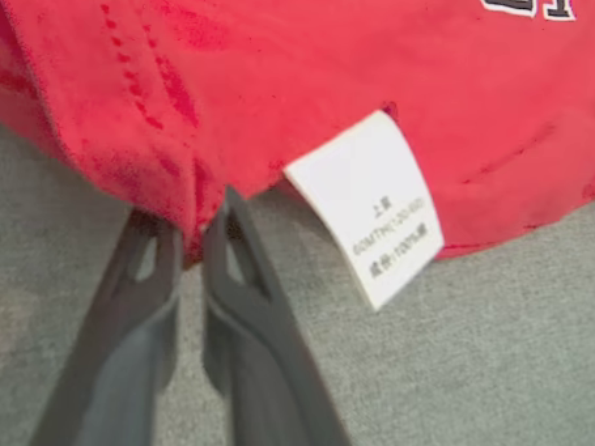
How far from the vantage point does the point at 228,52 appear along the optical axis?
14.3cm

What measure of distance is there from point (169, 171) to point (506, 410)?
0.457 ft

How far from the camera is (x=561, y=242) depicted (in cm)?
23.0

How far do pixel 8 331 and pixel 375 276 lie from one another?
0.066m

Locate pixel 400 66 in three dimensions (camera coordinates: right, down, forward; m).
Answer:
(0.029, -0.045, 0.189)

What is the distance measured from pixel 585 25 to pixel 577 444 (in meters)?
0.161

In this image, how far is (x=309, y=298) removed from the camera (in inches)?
5.94

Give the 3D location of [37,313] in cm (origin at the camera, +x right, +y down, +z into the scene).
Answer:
(-4.5, 1.6, 10.7)

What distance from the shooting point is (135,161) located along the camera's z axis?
92 mm

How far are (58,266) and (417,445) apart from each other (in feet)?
0.334

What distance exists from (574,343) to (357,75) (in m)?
0.117

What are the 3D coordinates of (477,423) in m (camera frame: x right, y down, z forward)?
(0.046, 0.053, 0.186)

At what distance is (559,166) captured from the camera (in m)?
0.211

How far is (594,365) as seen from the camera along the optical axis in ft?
0.765

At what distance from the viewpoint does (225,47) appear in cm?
14.3

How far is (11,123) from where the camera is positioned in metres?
0.106

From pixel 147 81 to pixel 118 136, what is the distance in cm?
1.0

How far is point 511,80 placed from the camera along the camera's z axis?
9.03 inches
